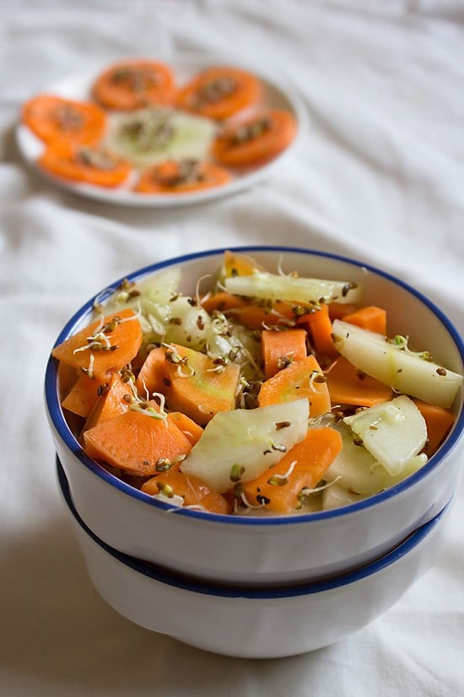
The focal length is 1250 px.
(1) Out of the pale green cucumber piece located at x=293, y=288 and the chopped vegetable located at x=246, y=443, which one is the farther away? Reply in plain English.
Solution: The pale green cucumber piece is deeper.
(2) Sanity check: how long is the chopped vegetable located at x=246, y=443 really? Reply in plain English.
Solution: I'd put the chopped vegetable located at x=246, y=443 at 3.9 cm.
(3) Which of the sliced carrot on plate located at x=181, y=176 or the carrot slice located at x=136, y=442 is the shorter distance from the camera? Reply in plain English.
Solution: Looks like the carrot slice.
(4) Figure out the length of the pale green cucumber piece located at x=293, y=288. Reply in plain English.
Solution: 4.6 cm end to end.
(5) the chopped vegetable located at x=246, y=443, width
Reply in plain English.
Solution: 1.9 cm, roughly.
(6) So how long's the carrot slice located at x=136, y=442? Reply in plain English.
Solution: It comes to about 3.0 cm.
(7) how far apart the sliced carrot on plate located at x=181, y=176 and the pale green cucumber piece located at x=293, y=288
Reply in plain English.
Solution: About 25.0 cm apart.
